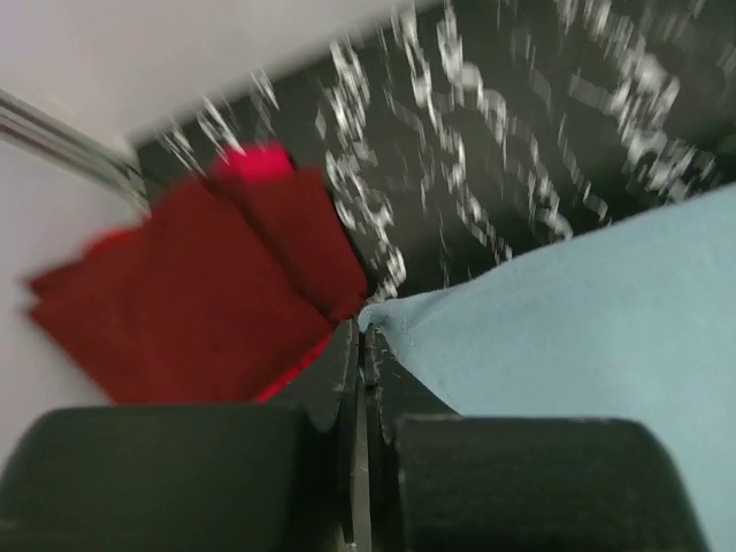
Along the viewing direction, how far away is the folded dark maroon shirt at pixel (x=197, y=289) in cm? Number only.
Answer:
37.8
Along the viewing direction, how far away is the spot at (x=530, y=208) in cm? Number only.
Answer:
41.2
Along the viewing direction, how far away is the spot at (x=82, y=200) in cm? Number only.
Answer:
48.0
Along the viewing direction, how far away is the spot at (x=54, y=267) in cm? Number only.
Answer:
38.8
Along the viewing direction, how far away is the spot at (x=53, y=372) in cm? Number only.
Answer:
37.1
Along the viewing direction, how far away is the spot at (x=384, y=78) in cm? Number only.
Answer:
46.8
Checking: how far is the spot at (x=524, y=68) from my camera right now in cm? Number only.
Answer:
43.7
